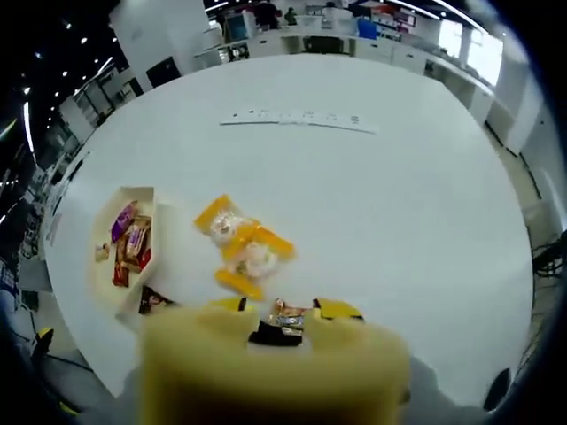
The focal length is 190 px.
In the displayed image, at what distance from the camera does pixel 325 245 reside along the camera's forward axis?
0.602ft

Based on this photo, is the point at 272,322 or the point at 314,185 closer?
the point at 272,322

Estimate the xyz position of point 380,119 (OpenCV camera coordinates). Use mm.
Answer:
(186, -184, 278)

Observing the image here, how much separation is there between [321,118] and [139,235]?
341 mm

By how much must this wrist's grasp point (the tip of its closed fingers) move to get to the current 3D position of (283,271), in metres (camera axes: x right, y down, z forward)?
(-0.009, -0.002, 0.050)

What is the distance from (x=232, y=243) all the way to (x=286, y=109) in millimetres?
278

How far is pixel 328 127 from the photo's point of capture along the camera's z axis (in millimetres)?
275

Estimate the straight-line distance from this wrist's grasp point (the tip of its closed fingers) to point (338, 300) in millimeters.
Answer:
56

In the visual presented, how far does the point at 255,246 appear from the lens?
0.590ft

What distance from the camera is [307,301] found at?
15.9 cm

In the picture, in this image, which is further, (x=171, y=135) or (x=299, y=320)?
(x=171, y=135)

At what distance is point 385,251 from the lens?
17.0 cm

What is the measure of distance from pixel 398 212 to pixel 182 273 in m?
0.263

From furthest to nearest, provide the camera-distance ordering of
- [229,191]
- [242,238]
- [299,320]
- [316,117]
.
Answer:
[316,117] > [229,191] > [242,238] > [299,320]

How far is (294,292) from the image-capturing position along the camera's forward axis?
0.543 ft

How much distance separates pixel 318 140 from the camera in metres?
0.261

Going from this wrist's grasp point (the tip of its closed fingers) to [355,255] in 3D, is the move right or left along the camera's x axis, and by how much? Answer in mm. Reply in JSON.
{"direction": "right", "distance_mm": 64}

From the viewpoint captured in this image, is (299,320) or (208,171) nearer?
(299,320)

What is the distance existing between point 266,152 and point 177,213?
15.5 cm

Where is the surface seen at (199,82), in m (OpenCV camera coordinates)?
(-0.324, -0.536, 0.548)

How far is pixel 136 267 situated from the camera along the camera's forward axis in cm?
18.3

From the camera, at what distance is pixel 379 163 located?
8.90 inches

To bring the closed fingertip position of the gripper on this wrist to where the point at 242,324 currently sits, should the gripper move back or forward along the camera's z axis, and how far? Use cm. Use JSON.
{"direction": "back", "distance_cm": 4.8}

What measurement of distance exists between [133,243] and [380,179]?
336 millimetres

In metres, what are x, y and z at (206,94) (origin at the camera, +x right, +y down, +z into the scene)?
(-0.225, -0.374, 0.444)

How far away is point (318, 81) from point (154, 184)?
0.447 metres

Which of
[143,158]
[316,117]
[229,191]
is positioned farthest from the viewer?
[143,158]
